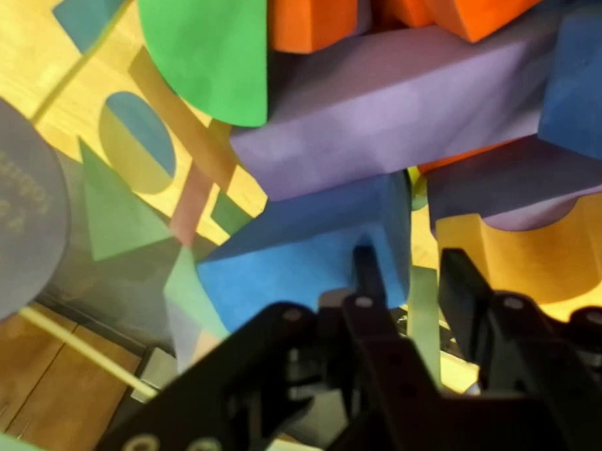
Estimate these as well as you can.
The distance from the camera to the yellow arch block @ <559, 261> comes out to 18.3 cm.
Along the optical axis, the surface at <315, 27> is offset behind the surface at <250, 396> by 6.3 cm.
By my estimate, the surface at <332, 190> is 19.0 cm from the camera.
